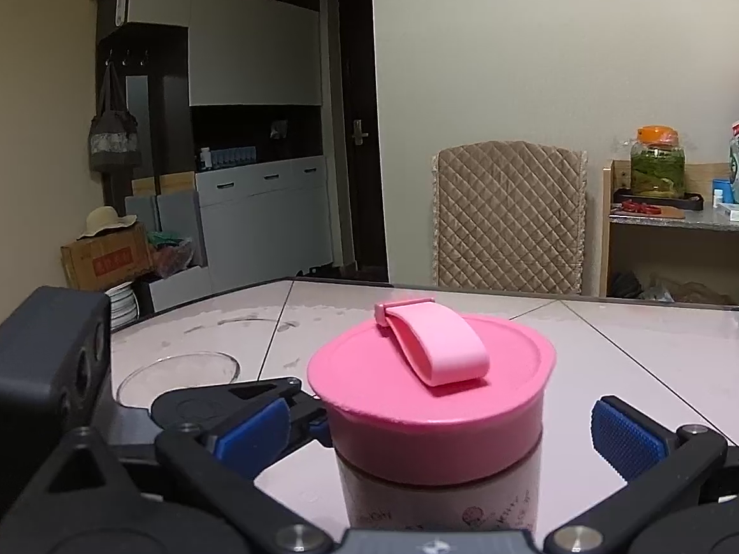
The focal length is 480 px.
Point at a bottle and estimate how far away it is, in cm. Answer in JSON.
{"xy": [437, 490], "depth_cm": 14.2}
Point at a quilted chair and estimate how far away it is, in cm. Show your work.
Location: (507, 216)
Edge pixels: (434, 218), (585, 218)
Size in the image = 585 - 434 = 151 px
Actual size ≈ 40.8 cm
Depth = focal length · actual size / size in the image = 480 · 40.8 / 151 = 129.7 cm
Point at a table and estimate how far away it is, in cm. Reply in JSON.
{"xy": [660, 356], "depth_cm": 44.2}
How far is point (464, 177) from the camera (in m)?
1.254
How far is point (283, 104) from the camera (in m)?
2.717
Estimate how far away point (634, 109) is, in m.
1.140
